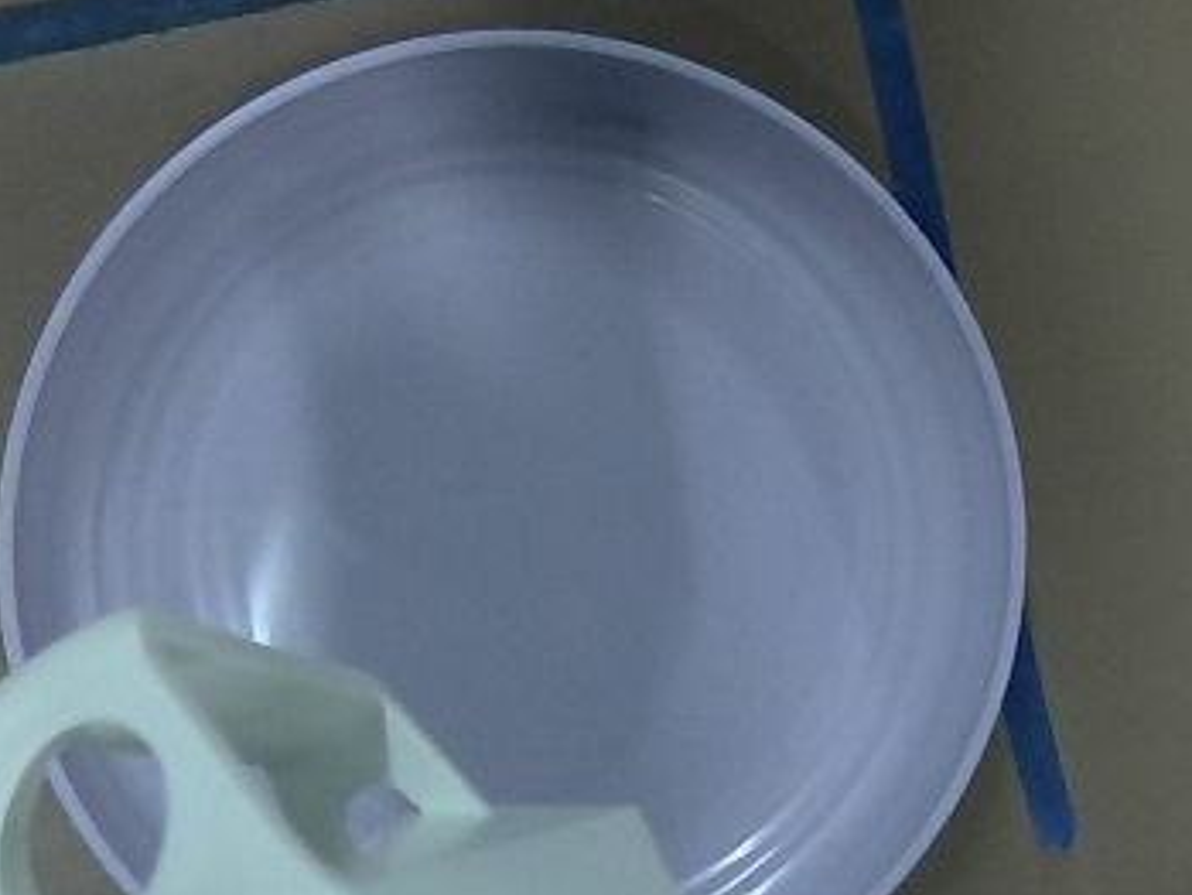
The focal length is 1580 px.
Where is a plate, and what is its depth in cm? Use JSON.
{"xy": [510, 374], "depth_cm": 32.3}
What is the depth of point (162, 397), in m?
0.305
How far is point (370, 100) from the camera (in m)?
0.300
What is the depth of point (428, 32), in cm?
31.6
